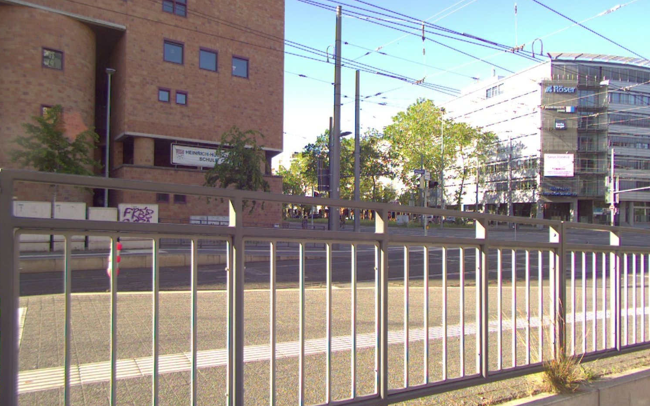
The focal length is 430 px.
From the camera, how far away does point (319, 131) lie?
72049 millimetres

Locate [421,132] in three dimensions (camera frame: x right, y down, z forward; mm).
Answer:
(14636, -10236, 66387)

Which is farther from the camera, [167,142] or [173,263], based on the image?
[167,142]

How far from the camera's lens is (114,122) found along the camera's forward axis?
29332mm

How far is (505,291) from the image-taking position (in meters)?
6.59

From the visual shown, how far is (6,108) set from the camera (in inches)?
936

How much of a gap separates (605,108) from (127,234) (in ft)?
250

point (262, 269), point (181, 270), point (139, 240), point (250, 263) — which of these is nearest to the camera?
point (181, 270)

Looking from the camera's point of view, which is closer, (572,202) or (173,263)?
(173,263)

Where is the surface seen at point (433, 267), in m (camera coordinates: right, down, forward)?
(2.73, 1.59, 11.03)

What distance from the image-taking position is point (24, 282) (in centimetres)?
766

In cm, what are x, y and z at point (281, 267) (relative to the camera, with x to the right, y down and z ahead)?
(-110, 154, 1046)

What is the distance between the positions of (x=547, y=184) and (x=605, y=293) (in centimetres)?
6667

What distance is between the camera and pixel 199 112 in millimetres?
30353

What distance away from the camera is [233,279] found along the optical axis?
8.62 metres

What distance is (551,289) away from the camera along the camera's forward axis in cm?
712

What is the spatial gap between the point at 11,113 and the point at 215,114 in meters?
12.6

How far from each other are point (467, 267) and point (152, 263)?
8.22m

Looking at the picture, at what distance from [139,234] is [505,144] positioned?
72224 mm

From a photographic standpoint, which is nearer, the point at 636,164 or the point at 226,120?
the point at 226,120

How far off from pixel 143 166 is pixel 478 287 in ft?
85.4

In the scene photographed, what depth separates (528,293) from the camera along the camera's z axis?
21.0ft

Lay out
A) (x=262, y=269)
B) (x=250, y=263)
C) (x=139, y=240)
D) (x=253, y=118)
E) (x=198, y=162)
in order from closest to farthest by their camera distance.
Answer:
(x=262, y=269), (x=250, y=263), (x=139, y=240), (x=198, y=162), (x=253, y=118)
